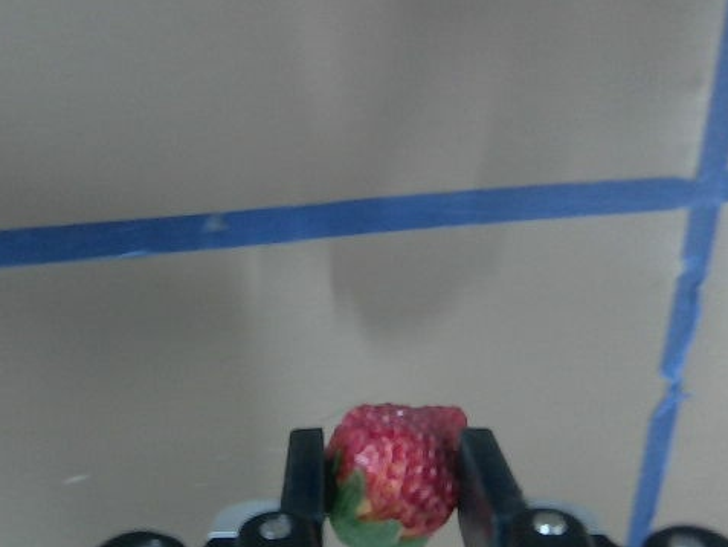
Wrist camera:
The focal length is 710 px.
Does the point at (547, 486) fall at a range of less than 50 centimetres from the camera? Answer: Yes
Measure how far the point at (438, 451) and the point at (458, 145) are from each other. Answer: 8.1 centimetres
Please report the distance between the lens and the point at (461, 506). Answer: 14.8 centimetres
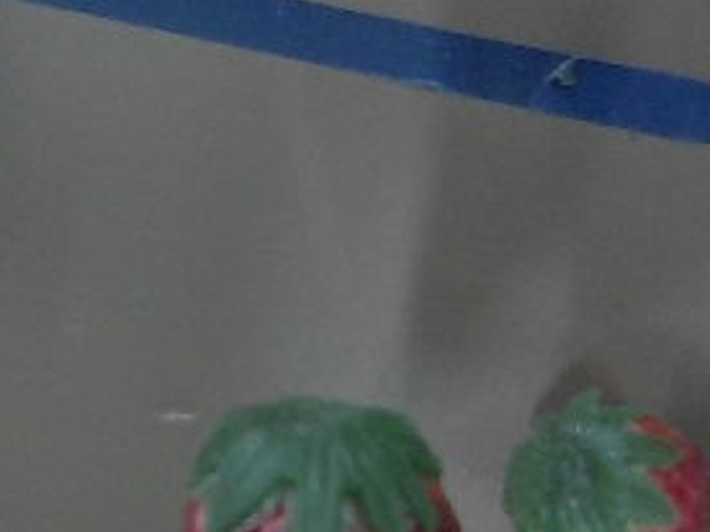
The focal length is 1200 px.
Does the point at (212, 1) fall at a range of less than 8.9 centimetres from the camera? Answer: No
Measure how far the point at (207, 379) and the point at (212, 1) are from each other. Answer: 6.7 centimetres
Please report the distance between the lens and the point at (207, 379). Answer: 21.3 centimetres
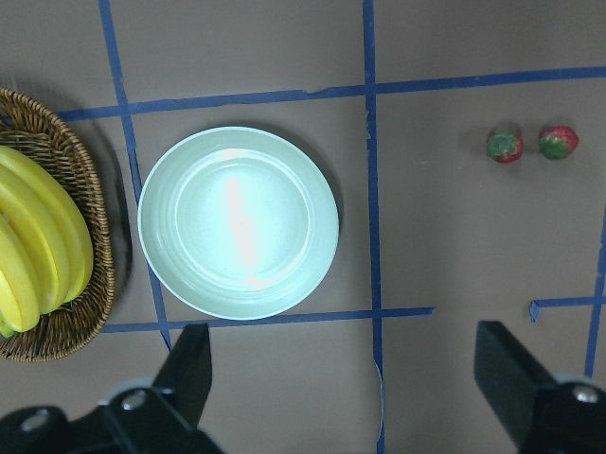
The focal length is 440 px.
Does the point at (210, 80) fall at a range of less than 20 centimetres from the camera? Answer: No
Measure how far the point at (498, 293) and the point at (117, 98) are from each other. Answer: 43.9 centimetres
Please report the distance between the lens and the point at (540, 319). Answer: 48.6 centimetres
